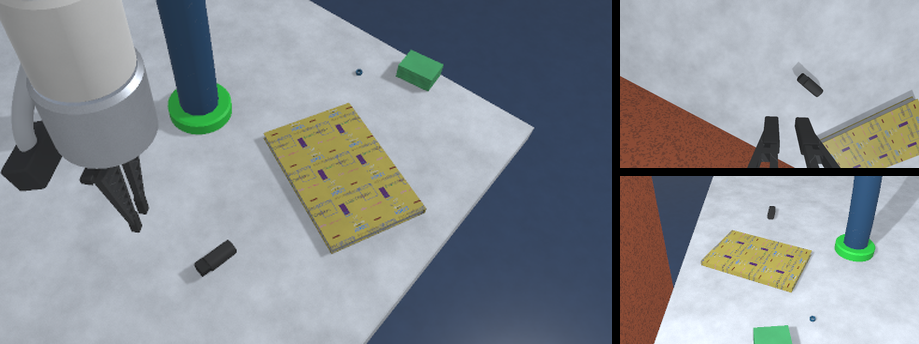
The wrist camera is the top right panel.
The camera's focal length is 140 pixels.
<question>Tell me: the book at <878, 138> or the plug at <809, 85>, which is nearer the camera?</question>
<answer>the plug</answer>
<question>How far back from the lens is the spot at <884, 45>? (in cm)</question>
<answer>24 cm</answer>
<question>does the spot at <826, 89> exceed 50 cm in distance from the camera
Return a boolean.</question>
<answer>false</answer>
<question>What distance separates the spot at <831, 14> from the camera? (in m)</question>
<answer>0.23 m</answer>
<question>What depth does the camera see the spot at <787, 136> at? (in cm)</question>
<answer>32 cm</answer>
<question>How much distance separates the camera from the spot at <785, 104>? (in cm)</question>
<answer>29 cm</answer>
